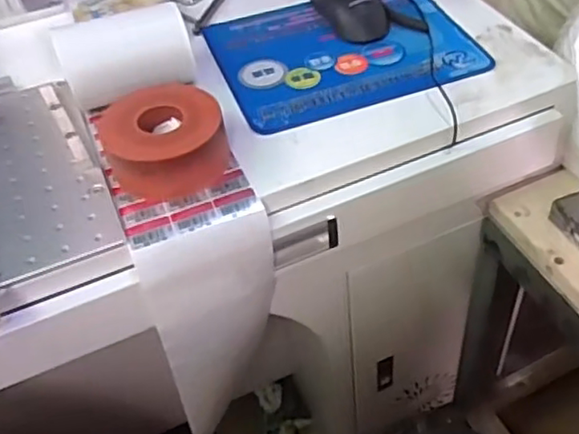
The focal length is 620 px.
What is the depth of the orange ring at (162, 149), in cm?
52.5
